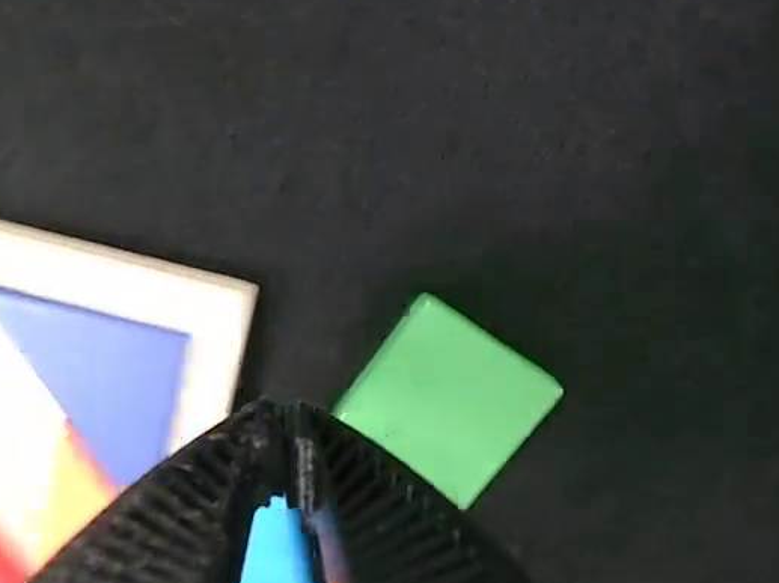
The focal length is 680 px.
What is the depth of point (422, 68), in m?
0.13
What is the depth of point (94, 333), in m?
0.15
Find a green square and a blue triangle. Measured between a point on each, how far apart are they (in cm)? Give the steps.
Green square: at (449, 399), depth ≈ 14.1 cm
Blue triangle: at (112, 369), depth ≈ 14.8 cm
Difference in the image plane ≈ 7.2 cm
Depth difference = 14.8 - 14.1 = 0.7 cm
Distance = √(difference in the image plane² + depth difference²) = √(7.2² + 0.7²) = 7.2 cm
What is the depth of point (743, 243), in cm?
14.0
